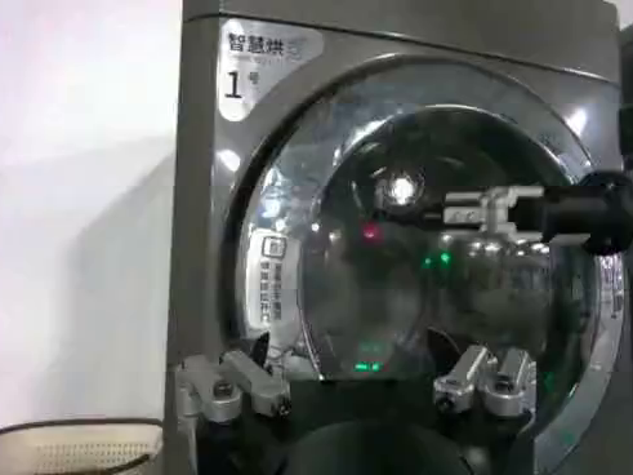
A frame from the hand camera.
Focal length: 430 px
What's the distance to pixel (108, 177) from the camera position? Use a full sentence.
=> The camera is separated from pixel (108, 177) by 127.1 centimetres.
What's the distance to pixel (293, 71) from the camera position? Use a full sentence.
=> The camera is separated from pixel (293, 71) by 51.8 centimetres.
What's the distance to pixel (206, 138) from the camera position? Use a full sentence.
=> The camera is separated from pixel (206, 138) by 49.4 centimetres.
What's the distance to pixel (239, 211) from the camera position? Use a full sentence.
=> The camera is separated from pixel (239, 211) by 49.0 centimetres.
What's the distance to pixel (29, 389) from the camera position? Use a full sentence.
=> The camera is separated from pixel (29, 389) by 115.3 centimetres.
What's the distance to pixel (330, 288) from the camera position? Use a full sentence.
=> The camera is separated from pixel (330, 288) by 52.0 centimetres.
